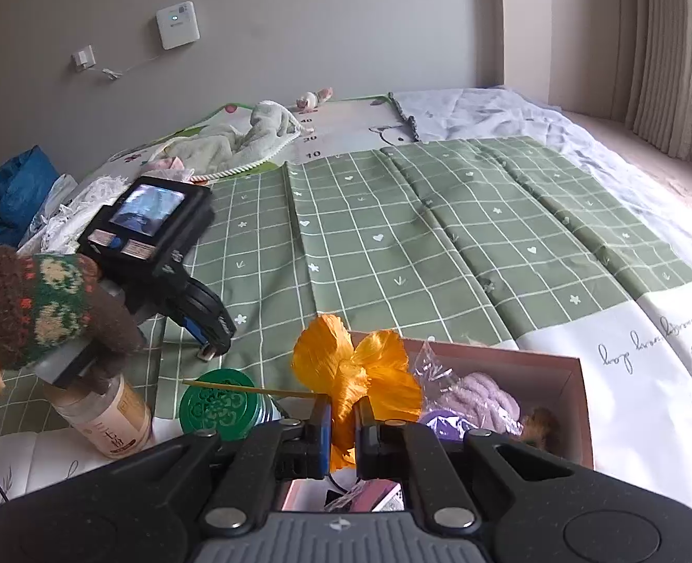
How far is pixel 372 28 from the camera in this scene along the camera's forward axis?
1.174 meters

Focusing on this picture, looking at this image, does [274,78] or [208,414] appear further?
[274,78]

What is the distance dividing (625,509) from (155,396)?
1.347ft

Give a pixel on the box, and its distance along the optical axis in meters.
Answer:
(573,378), 0.260 meters

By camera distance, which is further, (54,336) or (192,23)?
(192,23)

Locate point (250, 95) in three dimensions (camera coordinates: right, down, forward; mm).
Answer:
(-341, -684, 1277)

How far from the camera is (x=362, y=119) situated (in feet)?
3.110

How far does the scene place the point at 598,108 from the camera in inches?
53.32

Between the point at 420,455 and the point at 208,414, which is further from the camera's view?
the point at 208,414

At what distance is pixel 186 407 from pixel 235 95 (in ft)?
4.260

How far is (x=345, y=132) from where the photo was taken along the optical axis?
873 millimetres

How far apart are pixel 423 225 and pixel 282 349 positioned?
0.266 meters

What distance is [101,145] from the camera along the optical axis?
125.3 cm

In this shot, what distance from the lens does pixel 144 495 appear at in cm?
5.4

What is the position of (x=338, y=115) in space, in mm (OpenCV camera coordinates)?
(-20, -463, 1012)

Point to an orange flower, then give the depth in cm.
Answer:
(355, 372), 13.0 cm

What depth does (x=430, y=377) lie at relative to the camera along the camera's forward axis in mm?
288

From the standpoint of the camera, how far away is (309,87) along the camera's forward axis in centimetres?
128.8

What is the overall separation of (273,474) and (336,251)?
0.443 meters
